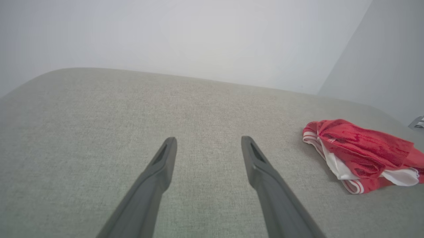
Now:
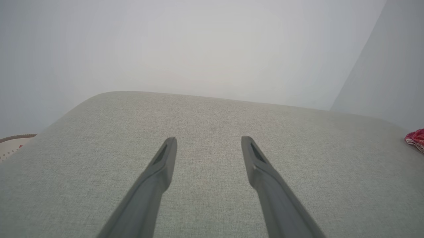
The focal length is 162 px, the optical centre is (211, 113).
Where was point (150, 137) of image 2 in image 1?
[103, 126]
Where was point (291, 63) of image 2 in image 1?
[281, 41]
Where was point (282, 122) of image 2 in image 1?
[270, 107]
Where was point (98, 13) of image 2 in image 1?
out of view
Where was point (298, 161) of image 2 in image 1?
[288, 155]
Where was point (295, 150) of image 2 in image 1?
[285, 142]
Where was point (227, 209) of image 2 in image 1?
[199, 225]
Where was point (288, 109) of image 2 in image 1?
[277, 93]
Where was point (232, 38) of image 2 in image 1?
[216, 8]
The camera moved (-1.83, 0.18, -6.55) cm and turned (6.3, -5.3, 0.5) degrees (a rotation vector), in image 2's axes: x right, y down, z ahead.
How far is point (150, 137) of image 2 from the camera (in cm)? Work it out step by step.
Match in image 1: (103, 126)
Lens distortion: small
Corrected for the turn = (103, 126) rotated by (-6.3, 5.3, -0.5) degrees = (122, 144)
Parallax in x = 122 - 150 = -28 px
Pixels from centre = 122 - 211 = -89 px
Depth = (focal length · move right - pixels from centre · move ahead) / parallax = (162 · (-1.83) - (-89) · (-6.55)) / (-28) = (-296.46 - 582.95) / (-28) = -879.41 / (-28) = 31.4 cm
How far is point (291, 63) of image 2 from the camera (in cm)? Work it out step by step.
Match in image 1: (281, 41)
Lens distortion: small
Corrected for the turn = (281, 41) rotated by (-6.3, 5.3, -0.5) degrees = (296, 58)
Parallax in x = 296 - 291 = 5 px, too small to triangulate
Depth by eye ≈ 67.1 cm
